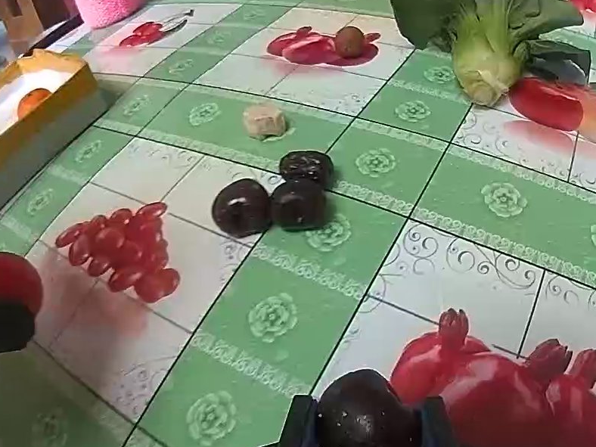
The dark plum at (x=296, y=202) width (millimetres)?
25 mm.
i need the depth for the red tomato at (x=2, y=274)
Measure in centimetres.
12.8 cm.
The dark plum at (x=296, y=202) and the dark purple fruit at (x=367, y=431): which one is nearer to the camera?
The dark purple fruit.
